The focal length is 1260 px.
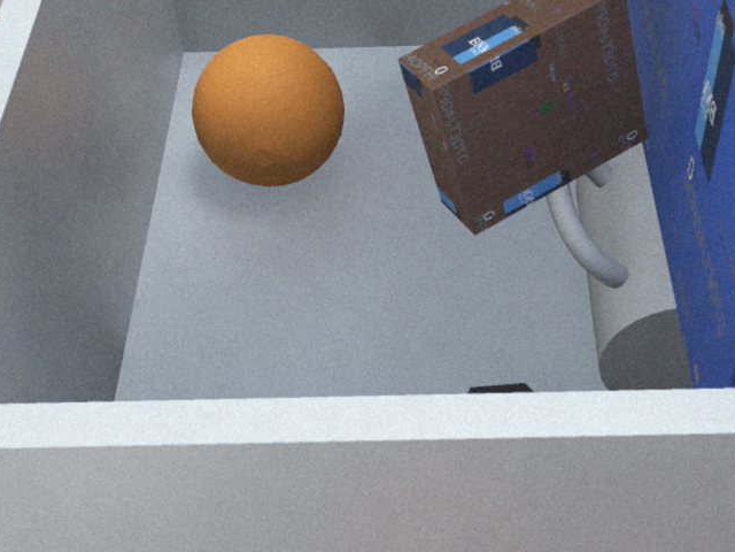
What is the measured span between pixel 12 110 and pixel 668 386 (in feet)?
0.90

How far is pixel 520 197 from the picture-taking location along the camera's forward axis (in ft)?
1.60

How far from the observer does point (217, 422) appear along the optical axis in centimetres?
32.3

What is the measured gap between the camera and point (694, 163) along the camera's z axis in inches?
17.21

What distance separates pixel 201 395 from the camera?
54.2 cm

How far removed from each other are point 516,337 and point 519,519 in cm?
21.6

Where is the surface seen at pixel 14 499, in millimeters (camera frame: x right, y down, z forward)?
(-94, 60, 340)

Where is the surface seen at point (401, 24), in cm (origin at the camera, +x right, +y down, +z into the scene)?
(1.9, -13.8, 69.1)

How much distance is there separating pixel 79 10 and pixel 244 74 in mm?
94

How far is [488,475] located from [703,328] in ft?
0.43

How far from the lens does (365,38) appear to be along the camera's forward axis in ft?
2.29

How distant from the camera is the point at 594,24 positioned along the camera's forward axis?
1.507ft

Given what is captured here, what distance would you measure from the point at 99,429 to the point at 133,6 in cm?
32.0

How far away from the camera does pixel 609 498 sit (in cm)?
33.4

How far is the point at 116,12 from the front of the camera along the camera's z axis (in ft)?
1.85

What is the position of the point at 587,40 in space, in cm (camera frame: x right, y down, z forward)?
(8.1, -8.7, 46.2)

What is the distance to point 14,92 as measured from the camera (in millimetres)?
426

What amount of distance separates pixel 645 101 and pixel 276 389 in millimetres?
199
